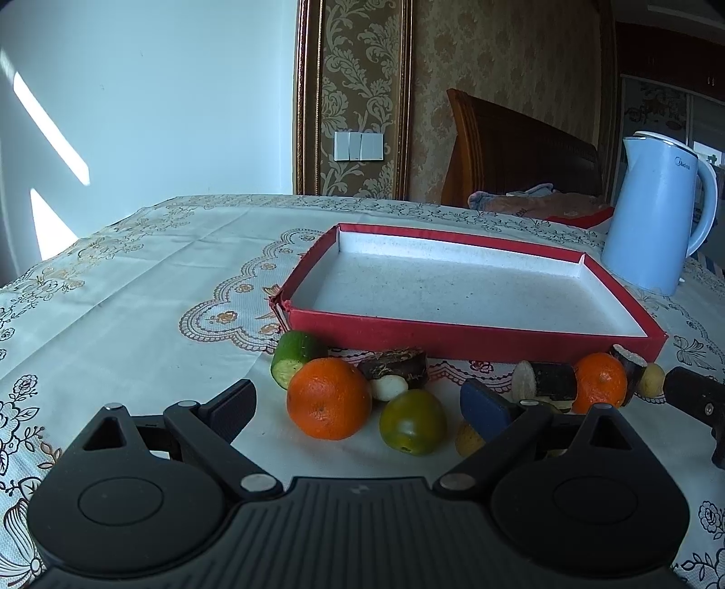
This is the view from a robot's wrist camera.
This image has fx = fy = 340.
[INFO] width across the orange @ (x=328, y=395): 42 mm.
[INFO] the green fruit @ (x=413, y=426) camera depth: 155 mm.
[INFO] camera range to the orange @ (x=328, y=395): 156 mm.
